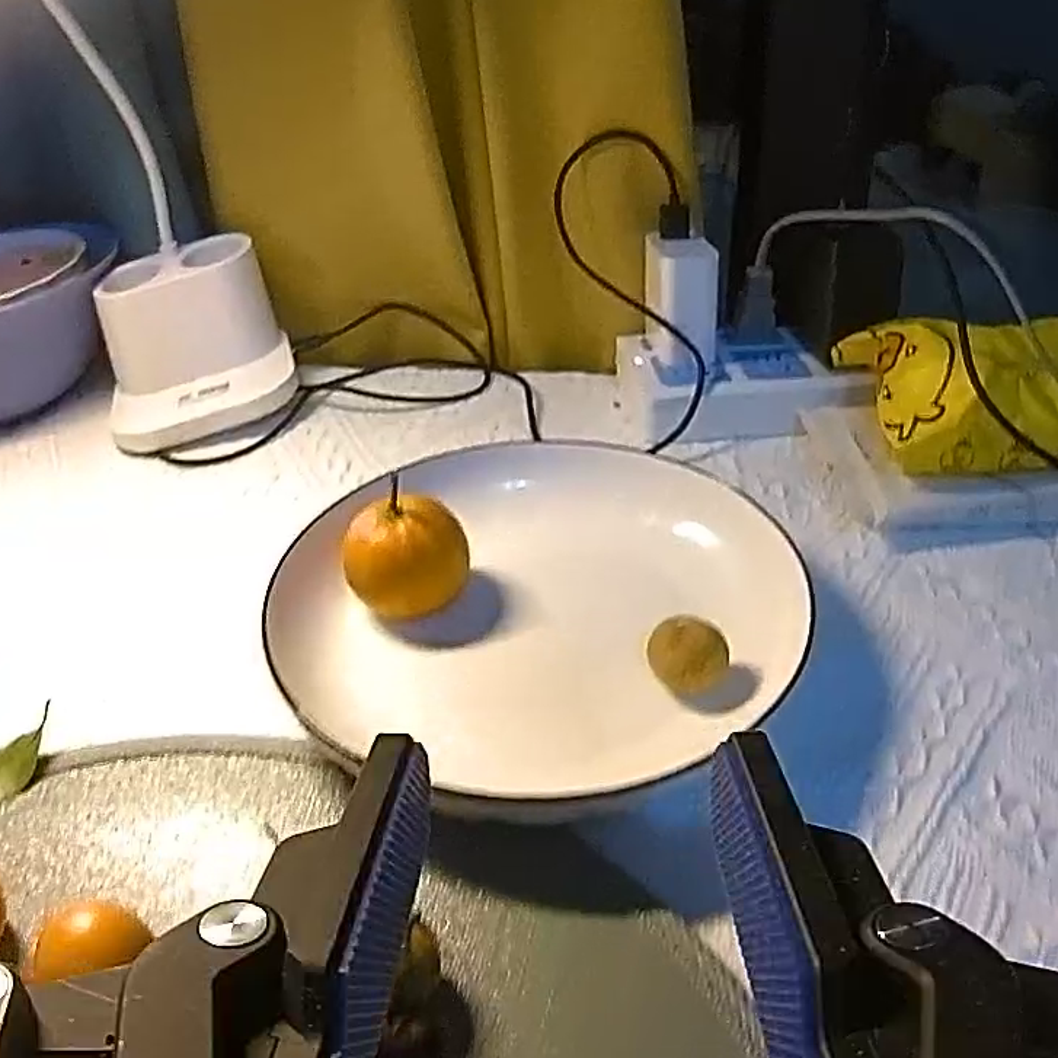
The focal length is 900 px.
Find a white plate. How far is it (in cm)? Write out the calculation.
Location: (536, 709)
Edge pixels: (264, 628), (811, 628)
Span in pixels = 811 - 264 = 547 px
Physical span ≈ 17.3 cm
Depth = focal length × physical span / span in pixels = 900 × 17.3 / 547 = 28.5 cm
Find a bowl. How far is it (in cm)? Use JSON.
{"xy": [2, 360], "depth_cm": 39.5}
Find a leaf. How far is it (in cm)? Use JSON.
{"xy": [2, 774], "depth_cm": 24.3}
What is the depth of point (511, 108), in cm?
40.1
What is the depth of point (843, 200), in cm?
46.5
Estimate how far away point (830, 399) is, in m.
0.42
